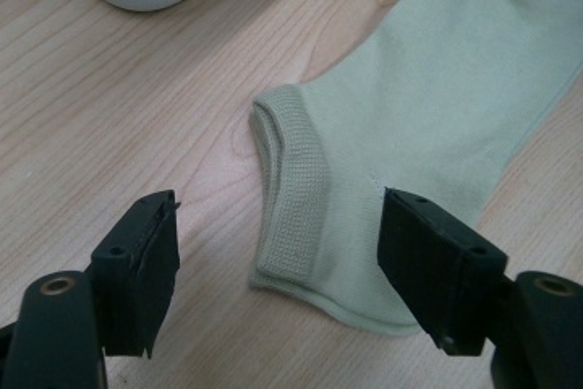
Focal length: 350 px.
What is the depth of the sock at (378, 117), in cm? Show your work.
True span ≈ 8.0 cm
Edge pixels: (316, 79), (491, 189)
Apparent span = √((491 − 316)² + (189 − 79)²) = 207 px
Depth = focal length × true span / apparent span = 350 × 8.0 / 207 = 13.5 cm
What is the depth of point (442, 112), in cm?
14.2
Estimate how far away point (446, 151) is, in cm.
13.7
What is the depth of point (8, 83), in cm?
14.2
